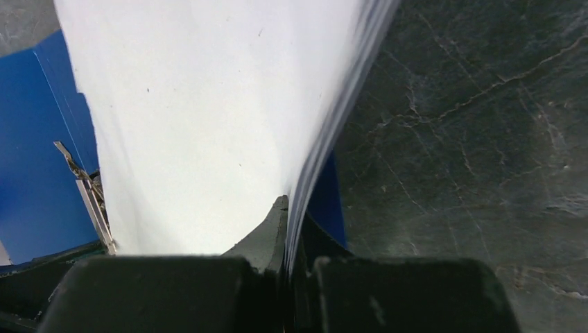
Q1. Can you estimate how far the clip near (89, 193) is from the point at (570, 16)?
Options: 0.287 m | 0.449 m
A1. 0.287 m

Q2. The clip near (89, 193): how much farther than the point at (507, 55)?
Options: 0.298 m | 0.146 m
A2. 0.146 m

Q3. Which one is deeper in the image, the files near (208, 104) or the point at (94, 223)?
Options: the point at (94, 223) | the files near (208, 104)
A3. the point at (94, 223)

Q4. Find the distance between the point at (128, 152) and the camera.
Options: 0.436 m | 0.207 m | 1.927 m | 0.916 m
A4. 0.207 m

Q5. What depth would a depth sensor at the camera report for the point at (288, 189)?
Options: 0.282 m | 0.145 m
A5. 0.145 m

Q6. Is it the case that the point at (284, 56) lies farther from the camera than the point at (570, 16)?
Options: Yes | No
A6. Yes

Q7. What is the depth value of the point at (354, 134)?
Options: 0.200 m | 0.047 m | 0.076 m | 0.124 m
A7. 0.124 m

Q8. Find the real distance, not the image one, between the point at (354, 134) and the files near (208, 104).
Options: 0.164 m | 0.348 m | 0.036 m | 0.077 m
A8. 0.077 m

